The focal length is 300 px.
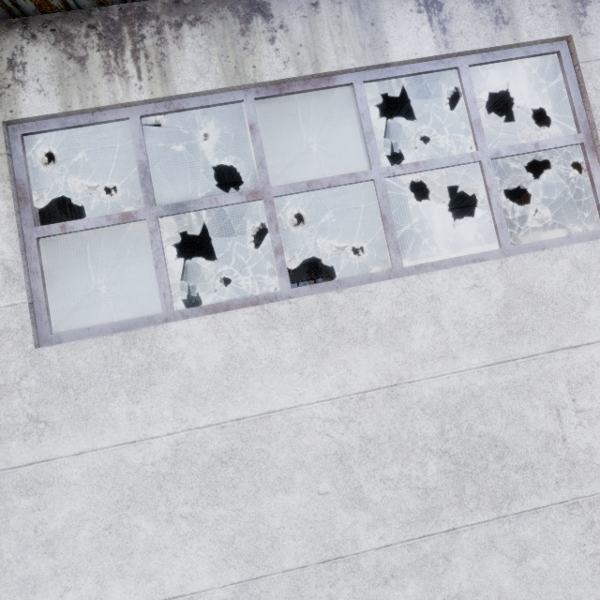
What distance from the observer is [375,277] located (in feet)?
9.38

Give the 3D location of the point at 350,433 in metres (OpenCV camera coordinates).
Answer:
(0.45, 1.20, 2.69)

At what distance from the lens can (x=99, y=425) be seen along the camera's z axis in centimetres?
260

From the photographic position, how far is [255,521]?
8.55ft

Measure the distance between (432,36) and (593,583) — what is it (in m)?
5.35

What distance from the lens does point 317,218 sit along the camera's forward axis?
12766 millimetres

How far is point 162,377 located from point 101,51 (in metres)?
3.10

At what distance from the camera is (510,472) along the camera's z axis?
2.73 m

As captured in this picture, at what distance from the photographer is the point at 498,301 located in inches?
112

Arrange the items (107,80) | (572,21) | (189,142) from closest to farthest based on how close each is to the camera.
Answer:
(107,80) → (572,21) → (189,142)

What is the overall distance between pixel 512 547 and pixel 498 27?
4971mm

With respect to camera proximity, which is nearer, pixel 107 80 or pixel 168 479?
pixel 168 479

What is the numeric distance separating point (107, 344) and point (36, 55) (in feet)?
9.11

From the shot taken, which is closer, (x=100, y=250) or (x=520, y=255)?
(x=520, y=255)

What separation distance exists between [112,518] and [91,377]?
1.21 meters

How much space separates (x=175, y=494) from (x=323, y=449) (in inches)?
52.6

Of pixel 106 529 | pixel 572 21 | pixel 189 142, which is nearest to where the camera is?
pixel 106 529

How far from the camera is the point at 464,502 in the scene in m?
2.70

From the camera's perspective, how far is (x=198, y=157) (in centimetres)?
615

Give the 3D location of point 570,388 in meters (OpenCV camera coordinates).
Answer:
(2.53, 0.83, 2.81)

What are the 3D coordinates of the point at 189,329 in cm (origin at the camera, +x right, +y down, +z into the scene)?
(-99, 26, 269)

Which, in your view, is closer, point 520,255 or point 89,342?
point 89,342

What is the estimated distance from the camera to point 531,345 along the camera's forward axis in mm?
2820
